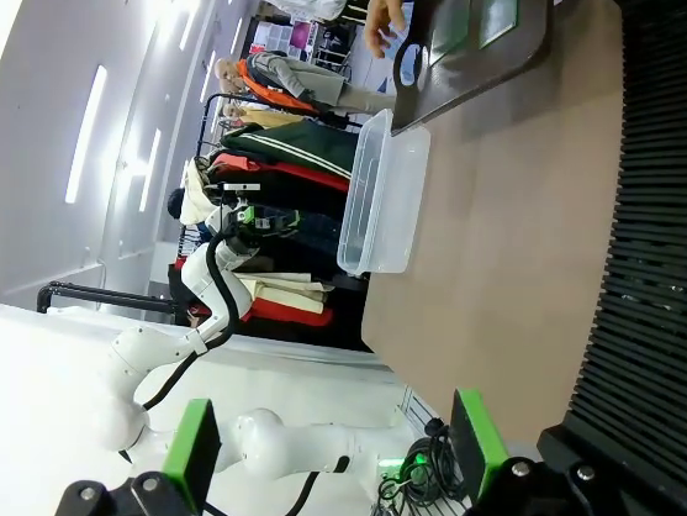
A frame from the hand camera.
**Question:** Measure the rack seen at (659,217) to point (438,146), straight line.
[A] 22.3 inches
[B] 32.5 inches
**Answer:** A

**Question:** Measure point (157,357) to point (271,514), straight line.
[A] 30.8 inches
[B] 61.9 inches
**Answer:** B

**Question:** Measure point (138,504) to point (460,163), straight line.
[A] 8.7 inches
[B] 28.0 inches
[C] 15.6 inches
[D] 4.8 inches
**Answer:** B

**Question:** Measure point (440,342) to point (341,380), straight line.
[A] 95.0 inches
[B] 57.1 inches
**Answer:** B

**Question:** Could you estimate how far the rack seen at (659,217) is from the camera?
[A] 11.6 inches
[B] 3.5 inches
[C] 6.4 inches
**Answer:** A

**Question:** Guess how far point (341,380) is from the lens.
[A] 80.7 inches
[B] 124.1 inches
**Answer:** A

